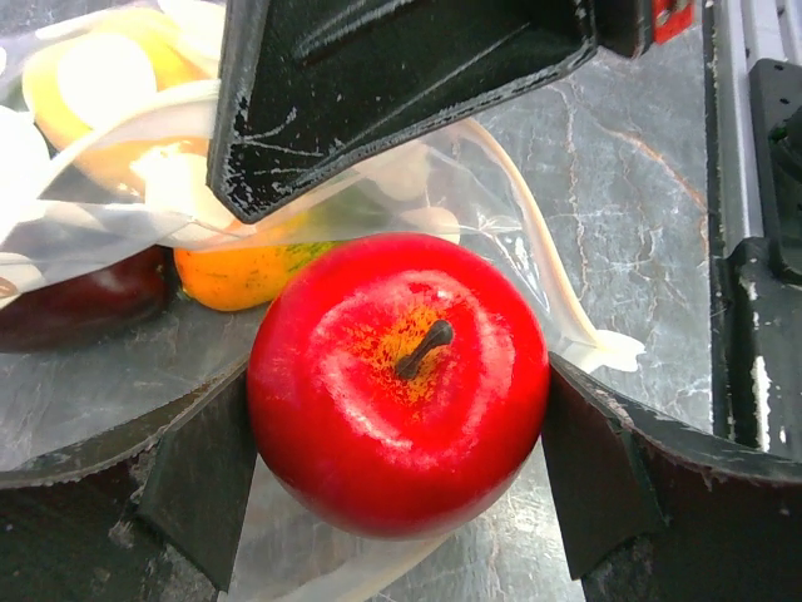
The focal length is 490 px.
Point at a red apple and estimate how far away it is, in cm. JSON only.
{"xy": [399, 366], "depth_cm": 10.7}
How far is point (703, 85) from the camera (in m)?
0.346
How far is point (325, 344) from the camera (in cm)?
10.7
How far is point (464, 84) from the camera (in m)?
0.098
